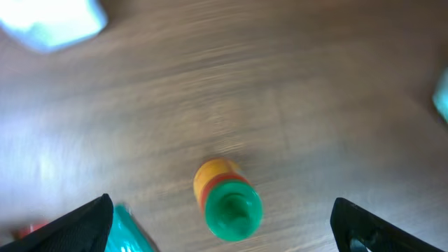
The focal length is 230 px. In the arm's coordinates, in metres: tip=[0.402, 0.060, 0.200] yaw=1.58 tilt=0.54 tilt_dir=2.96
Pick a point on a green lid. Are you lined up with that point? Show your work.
Green lid: pixel (234, 209)
Where the gripper would land: (204, 169)
Offset right in the image ≈ 0.017 m
Offset up in the image ≈ -0.017 m
Image right, in the arm's axes = (cos(yaw), sin(yaw)) = (cos(1.58), sin(1.58)) = (-0.009, 1.000)
Image up, in the arm's axes = (-sin(yaw), cos(yaw)) = (-1.000, -0.009)
Move = offset right · image right + offset up · image up = 0.017 · (-0.009, 1.000) + (-0.017) · (-1.000, -0.009) = (0.017, 0.017) m
Target = tip + move = (0.402, 0.060) + (0.017, 0.017) = (0.419, 0.077) m
Distance to move = √(0.017² + 0.017²) = 0.024 m
Lined up (within 0.02 m)? 0.024 ≥ 0.02, so no
